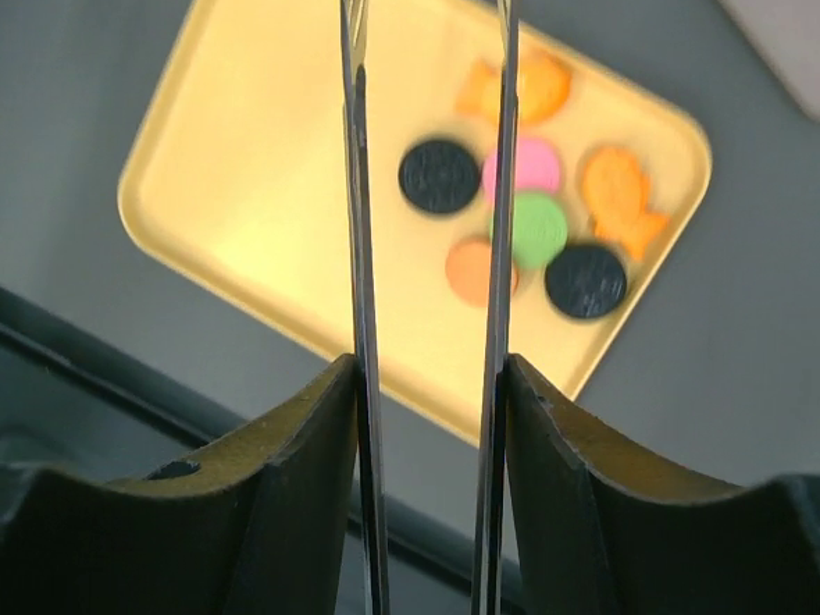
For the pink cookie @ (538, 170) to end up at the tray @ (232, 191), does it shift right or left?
Left
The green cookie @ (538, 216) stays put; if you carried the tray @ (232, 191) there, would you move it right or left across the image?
Right
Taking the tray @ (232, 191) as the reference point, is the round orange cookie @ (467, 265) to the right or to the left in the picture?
Right
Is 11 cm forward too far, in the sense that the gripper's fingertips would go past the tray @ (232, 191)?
No
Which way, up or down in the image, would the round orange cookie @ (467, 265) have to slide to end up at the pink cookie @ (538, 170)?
Up
